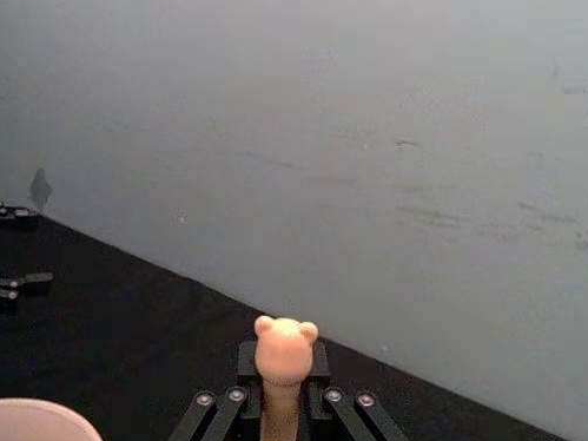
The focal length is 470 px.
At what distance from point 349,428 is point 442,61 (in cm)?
34.5

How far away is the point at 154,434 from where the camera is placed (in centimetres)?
35.0

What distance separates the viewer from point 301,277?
515mm

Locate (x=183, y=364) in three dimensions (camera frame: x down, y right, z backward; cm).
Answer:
(13.5, -10.4, -43.1)

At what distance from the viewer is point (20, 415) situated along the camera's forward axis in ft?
0.869

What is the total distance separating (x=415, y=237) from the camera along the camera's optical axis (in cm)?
43.8

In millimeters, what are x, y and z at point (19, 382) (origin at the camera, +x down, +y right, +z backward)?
(140, -236, -383)

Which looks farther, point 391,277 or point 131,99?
point 131,99

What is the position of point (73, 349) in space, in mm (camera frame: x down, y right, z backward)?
(125, -212, -434)

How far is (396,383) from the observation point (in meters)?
0.441

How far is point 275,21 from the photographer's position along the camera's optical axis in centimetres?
46.3

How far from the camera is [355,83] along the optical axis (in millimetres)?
435

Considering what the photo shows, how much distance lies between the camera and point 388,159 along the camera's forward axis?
43.5cm

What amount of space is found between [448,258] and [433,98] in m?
0.142

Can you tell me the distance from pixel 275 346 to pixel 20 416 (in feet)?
0.709

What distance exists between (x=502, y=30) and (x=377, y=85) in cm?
10.7

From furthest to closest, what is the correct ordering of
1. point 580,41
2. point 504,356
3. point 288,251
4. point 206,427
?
point 288,251, point 504,356, point 580,41, point 206,427

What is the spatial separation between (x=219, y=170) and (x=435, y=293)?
27.2cm

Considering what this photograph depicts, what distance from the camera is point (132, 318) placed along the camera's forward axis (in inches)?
19.50

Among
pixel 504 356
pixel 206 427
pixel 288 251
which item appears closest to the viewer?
pixel 206 427

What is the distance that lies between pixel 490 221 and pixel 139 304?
37.5 cm

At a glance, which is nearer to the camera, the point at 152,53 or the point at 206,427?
the point at 206,427

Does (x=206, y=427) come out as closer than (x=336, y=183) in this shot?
Yes
